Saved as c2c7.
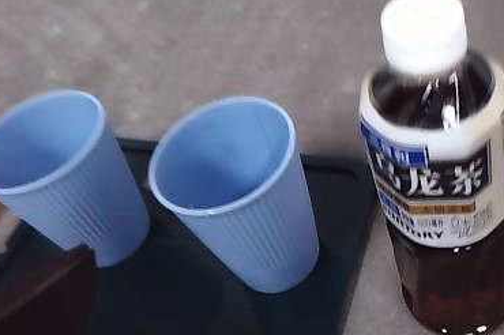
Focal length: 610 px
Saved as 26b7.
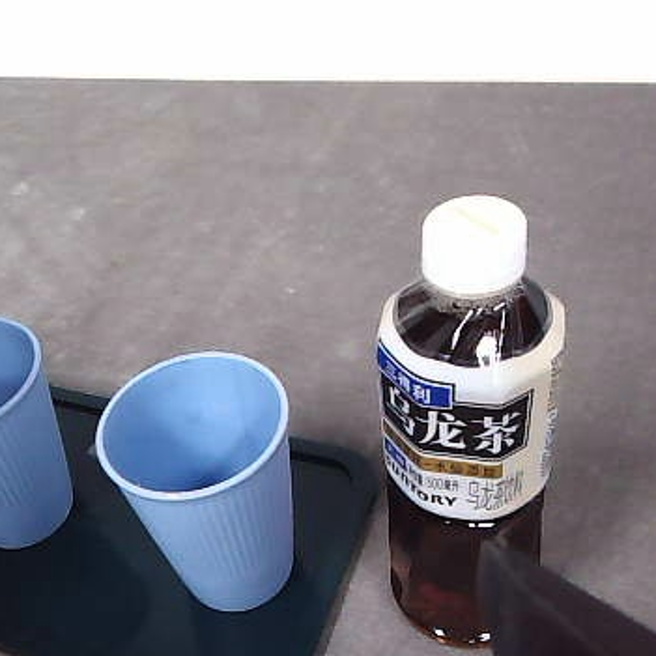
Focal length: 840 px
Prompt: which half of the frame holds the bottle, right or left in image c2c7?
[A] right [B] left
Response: A

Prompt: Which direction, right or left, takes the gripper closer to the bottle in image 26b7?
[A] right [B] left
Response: A

